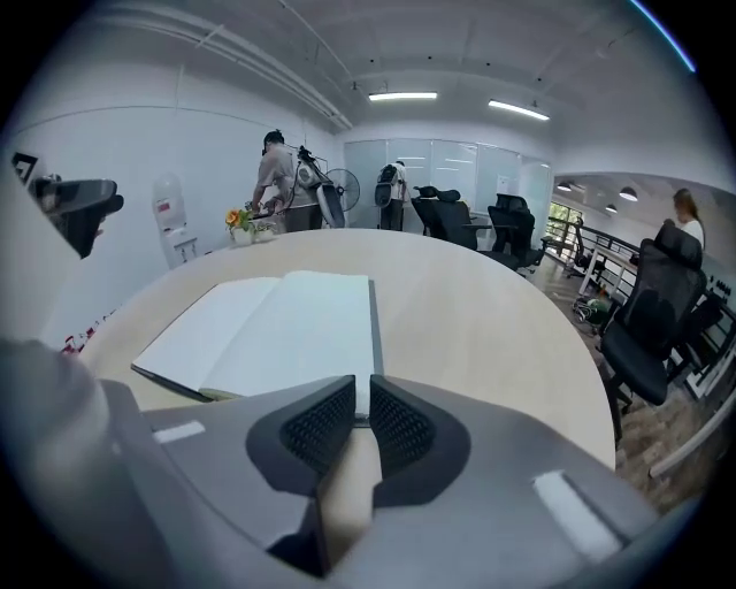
Operator: Check which of pixel (508, 239) and pixel (455, 287) is farther from the camera. Answer in a sentence.
Robot: The farther one is pixel (508, 239).
Operator: Check which of pixel (497, 168) and pixel (481, 371) is farther from the camera. Answer in a sentence.
Robot: The farther one is pixel (497, 168).
Operator: Check which of pixel (460, 259) and pixel (230, 194) is farther from the camera. Answer in a sentence.
Robot: The farther one is pixel (230, 194).
Operator: Depth of pixel (443, 323) from the viewer? Answer in a sentence.
Robot: It's about 19.2 cm away.
